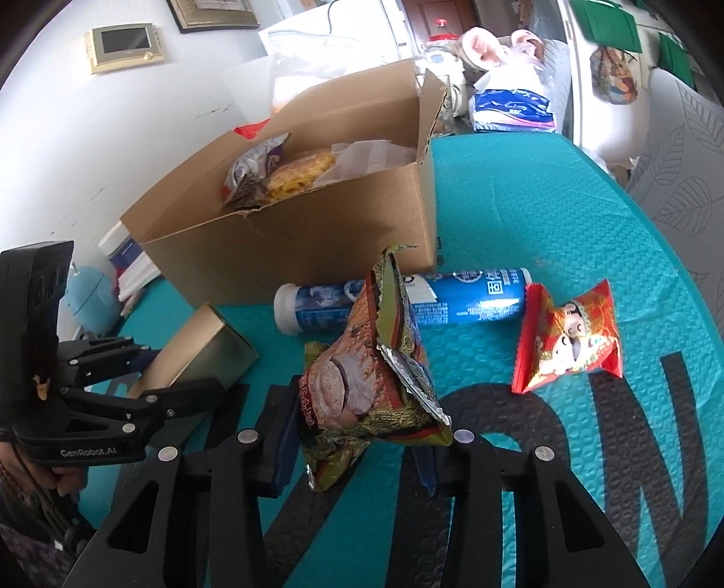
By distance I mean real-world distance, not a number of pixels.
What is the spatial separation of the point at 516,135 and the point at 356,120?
0.226m

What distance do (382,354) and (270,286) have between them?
0.130 m

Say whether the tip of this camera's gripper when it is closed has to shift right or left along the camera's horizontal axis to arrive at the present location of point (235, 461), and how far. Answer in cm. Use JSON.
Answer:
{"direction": "left", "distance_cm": 3.5}

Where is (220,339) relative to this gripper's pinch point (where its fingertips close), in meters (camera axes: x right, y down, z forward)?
(-0.076, -0.019, 0.012)

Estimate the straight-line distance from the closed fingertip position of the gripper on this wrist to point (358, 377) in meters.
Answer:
0.053

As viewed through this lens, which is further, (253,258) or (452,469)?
(253,258)

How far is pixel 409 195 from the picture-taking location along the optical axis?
0.384 feet

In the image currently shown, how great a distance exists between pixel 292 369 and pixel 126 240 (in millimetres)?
418

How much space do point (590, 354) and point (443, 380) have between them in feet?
0.247

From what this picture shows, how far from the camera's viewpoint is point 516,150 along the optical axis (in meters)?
0.266

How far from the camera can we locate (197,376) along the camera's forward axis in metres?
0.139

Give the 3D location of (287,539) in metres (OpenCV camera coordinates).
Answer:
(-0.033, 0.111, 0.097)

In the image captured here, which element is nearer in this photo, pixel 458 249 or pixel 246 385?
pixel 246 385

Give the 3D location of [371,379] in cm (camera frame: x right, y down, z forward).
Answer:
(0.4, 1.9, 7.6)

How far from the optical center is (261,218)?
0.133 m

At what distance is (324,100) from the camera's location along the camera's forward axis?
0.316 metres

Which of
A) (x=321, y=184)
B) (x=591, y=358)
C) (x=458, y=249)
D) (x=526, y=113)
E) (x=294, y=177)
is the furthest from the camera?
(x=526, y=113)

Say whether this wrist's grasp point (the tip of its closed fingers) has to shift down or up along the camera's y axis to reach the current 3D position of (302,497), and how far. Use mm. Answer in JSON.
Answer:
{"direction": "down", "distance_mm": 55}

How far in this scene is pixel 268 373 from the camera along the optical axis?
16.7cm

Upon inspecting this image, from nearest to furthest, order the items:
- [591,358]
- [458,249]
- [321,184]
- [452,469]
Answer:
[452,469]
[591,358]
[458,249]
[321,184]

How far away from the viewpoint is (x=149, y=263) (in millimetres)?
318

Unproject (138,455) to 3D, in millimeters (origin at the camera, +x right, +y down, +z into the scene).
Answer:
(-101, 68, 86)

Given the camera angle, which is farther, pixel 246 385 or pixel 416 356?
pixel 246 385

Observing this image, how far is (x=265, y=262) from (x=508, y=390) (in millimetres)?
154

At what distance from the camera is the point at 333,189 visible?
116mm

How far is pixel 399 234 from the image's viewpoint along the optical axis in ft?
0.444

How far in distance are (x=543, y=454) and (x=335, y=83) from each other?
1.798 ft
